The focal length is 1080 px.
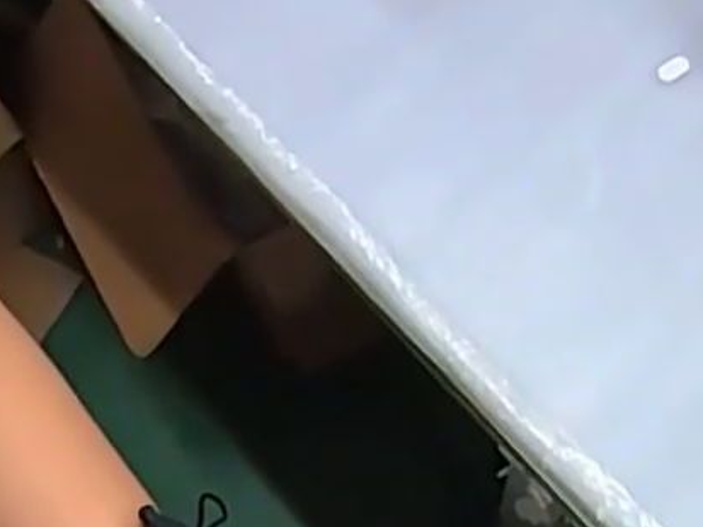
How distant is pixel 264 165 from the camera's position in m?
0.558

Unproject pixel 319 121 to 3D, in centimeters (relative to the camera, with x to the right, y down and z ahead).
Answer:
(-1.7, -7.8, 59.8)

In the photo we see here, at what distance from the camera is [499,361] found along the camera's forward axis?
19.82 inches

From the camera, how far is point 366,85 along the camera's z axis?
0.585 metres

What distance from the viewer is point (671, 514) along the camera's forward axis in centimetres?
45.9

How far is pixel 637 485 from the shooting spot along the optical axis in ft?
1.531

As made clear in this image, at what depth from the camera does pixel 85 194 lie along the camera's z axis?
1.107m

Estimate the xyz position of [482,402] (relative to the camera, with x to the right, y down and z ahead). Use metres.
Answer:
(0.061, 0.064, 0.494)

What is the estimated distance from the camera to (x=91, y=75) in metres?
1.078

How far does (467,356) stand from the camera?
499 mm

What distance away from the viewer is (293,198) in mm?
550

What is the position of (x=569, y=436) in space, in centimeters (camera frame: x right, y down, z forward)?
(9.9, 7.8, 48.2)
